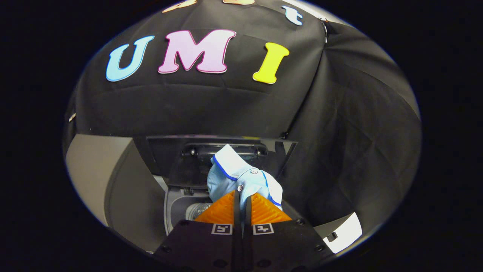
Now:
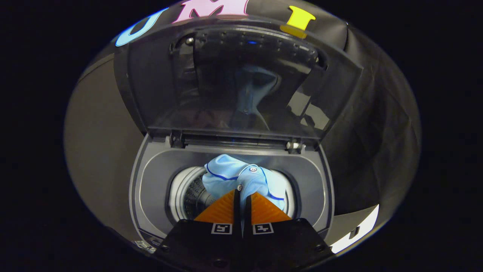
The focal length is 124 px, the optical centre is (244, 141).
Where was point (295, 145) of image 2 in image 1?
hidden
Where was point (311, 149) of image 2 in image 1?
hidden
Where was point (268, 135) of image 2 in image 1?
hidden
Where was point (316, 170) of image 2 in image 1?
hidden
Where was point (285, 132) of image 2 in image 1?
hidden
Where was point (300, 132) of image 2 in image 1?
hidden
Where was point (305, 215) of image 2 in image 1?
hidden
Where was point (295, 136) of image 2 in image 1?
hidden
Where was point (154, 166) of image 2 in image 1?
[176, 206]
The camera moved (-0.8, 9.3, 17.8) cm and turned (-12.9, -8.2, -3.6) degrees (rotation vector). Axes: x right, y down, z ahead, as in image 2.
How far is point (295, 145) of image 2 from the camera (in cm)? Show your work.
Same point in image 1: hidden, so can't triangulate
Depth ≈ 24.3 cm
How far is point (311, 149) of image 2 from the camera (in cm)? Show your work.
Same point in image 1: hidden, so can't triangulate
Depth ≈ 26.0 cm
